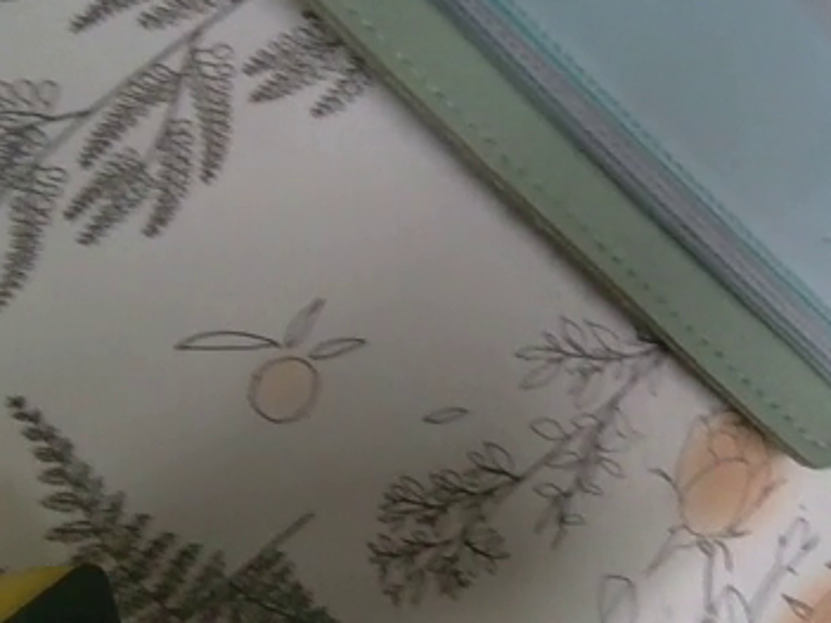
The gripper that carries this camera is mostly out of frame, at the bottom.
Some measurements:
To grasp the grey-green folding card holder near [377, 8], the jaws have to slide left.
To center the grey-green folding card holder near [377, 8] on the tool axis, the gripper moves 1.9 cm to the left and 5.0 cm up.
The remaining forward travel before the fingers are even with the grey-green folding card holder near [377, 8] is 4.8 cm.
